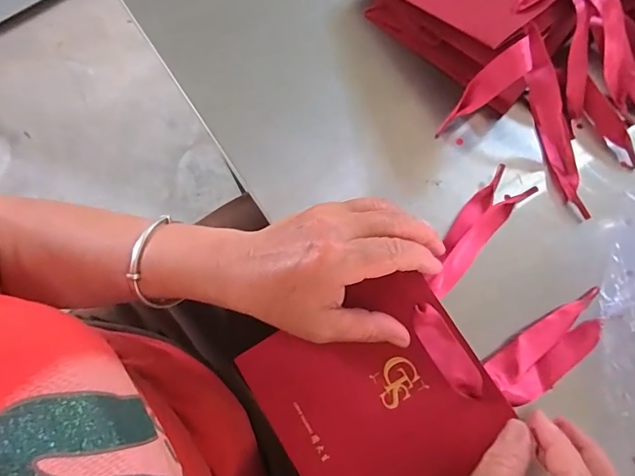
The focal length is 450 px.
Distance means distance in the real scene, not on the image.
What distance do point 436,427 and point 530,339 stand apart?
89 mm

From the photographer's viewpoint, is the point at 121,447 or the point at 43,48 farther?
the point at 43,48

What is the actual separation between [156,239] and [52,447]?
0.442 feet

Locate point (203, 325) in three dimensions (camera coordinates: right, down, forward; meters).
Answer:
(-0.105, 0.082, 0.425)

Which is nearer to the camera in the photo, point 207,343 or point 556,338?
point 556,338

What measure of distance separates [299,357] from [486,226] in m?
0.161

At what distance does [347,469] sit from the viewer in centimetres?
28.7

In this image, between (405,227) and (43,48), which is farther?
(43,48)

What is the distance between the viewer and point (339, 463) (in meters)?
0.289

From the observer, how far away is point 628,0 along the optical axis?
0.353m

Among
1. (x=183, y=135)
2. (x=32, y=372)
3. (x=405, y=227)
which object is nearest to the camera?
(x=32, y=372)

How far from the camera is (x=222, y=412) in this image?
39.2cm

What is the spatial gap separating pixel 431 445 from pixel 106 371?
0.200 metres

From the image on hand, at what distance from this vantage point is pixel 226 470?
13.90 inches

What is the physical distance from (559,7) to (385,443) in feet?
1.095

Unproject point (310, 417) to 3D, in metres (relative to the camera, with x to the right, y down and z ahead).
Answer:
(-0.004, 0.121, 0.298)

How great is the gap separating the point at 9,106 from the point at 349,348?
4.498ft

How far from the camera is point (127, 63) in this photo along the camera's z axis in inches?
49.78

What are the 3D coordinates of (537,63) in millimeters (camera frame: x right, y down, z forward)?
(158, -125, 317)

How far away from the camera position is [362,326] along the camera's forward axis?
27.4 cm

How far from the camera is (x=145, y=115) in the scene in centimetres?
127.3

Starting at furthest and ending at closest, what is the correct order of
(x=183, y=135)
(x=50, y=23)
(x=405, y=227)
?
(x=50, y=23)
(x=183, y=135)
(x=405, y=227)

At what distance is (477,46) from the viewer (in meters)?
0.306
